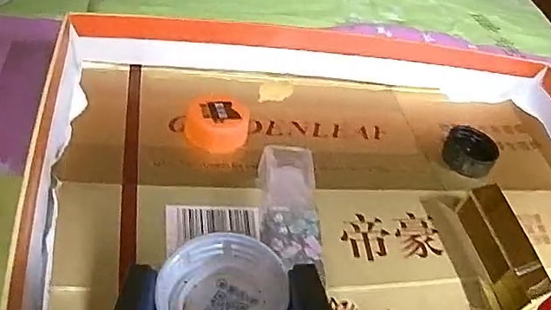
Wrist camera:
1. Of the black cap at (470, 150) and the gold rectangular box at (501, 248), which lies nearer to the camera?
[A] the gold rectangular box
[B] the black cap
A
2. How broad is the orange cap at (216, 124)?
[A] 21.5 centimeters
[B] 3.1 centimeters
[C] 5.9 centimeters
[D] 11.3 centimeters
B
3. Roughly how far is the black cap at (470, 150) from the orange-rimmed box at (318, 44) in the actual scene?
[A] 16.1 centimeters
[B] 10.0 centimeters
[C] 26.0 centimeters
B
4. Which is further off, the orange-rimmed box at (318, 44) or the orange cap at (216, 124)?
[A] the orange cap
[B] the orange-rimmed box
B
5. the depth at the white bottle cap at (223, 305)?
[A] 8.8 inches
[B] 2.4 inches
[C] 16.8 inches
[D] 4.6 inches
D
